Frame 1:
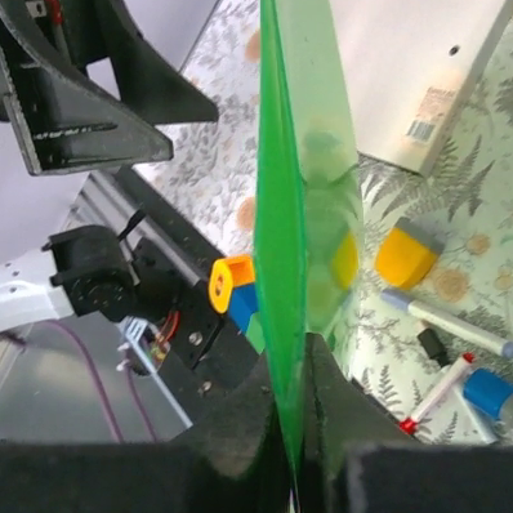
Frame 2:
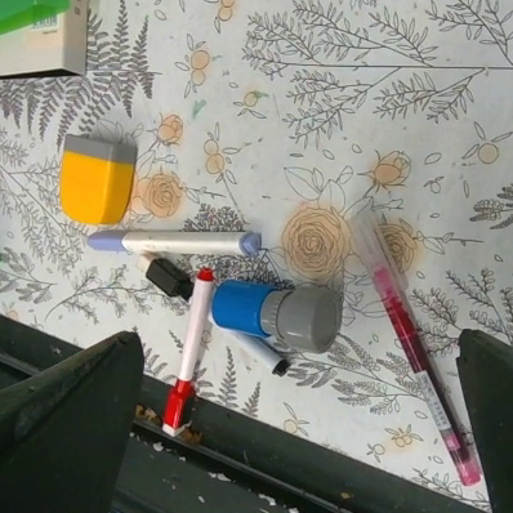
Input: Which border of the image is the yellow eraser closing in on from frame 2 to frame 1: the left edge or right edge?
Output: right edge
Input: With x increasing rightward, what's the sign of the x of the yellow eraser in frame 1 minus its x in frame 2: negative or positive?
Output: positive
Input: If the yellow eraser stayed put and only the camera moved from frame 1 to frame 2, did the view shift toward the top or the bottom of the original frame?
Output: the bottom
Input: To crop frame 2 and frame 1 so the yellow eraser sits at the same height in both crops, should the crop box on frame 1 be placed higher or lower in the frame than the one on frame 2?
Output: lower
